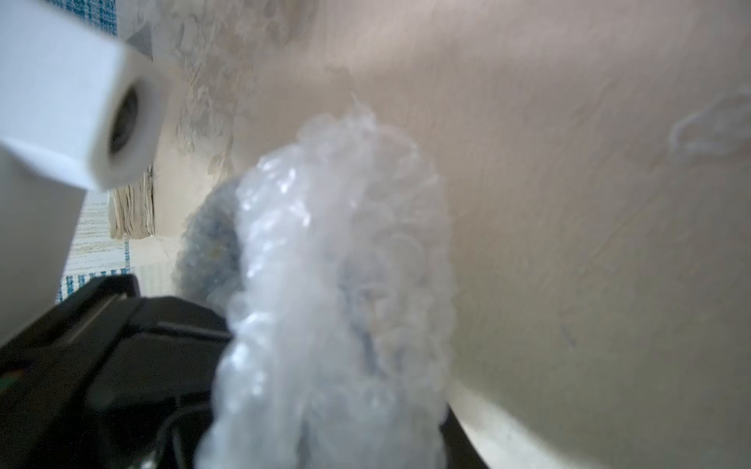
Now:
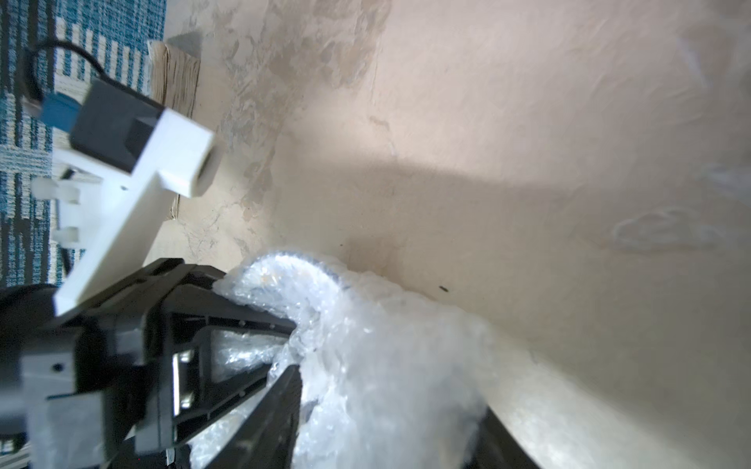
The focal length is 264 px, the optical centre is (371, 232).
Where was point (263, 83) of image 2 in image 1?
[213, 63]
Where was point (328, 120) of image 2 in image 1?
[284, 86]
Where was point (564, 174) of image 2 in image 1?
[584, 72]
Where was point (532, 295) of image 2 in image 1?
[557, 250]
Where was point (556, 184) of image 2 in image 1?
[574, 89]
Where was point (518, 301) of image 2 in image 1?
[538, 261]
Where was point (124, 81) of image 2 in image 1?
hidden
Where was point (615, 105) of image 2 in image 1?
out of view
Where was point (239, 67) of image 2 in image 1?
[189, 52]
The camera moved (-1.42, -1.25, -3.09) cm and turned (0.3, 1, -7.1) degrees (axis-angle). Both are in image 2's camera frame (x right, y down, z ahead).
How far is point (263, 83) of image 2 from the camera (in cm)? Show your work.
Match in image 1: (213, 63)
Lens distortion: small, but non-square pixels can throw off triangulation
Depth by eye ≈ 23.9 cm
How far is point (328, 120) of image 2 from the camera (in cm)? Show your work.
Match in image 1: (284, 86)
Lens distortion: small, but non-square pixels can throw off triangulation
Depth by eye ≈ 18.9 cm
